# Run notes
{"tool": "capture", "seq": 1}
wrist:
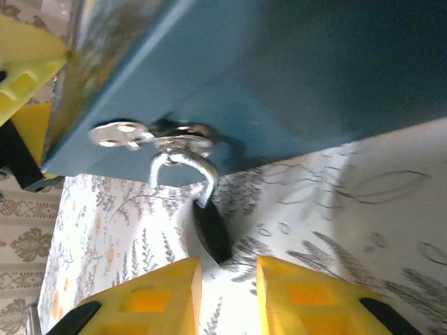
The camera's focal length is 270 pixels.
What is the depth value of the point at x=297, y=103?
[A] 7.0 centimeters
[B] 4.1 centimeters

[A] 7.0 centimeters

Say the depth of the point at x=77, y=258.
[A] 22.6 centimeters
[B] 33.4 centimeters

[B] 33.4 centimeters

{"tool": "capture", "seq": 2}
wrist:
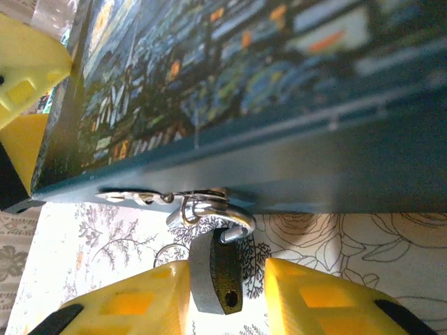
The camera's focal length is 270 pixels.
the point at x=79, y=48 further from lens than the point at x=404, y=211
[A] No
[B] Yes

[B] Yes

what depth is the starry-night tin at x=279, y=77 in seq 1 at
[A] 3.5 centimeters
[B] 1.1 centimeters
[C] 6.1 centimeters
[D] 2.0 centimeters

[C] 6.1 centimeters

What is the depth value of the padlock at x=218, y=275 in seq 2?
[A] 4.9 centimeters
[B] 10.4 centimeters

[B] 10.4 centimeters

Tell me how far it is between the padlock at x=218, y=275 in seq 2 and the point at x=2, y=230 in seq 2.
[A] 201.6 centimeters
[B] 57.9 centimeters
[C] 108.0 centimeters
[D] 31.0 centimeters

[B] 57.9 centimeters

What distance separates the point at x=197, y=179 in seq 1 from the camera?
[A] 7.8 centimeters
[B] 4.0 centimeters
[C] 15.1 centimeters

[C] 15.1 centimeters

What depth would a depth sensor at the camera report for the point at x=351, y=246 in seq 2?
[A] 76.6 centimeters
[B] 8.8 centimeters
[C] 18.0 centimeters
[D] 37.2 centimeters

[B] 8.8 centimeters

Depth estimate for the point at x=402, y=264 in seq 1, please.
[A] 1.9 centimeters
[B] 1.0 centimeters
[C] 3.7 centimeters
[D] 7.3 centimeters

[D] 7.3 centimeters

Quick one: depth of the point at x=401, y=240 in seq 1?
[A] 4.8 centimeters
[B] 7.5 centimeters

[B] 7.5 centimeters

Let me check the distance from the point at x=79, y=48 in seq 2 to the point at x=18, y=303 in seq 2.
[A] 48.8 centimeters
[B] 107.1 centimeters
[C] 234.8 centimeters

[A] 48.8 centimeters

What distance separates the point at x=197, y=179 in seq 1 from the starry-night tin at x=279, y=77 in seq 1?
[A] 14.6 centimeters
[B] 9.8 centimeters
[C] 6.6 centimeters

[B] 9.8 centimeters

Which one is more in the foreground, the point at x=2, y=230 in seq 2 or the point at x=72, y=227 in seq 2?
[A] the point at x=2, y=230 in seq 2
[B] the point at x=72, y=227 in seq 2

[B] the point at x=72, y=227 in seq 2

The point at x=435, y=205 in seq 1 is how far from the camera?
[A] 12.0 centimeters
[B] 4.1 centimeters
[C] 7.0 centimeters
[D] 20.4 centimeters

[C] 7.0 centimeters

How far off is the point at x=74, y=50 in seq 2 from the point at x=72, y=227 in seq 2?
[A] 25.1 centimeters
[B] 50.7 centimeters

[A] 25.1 centimeters

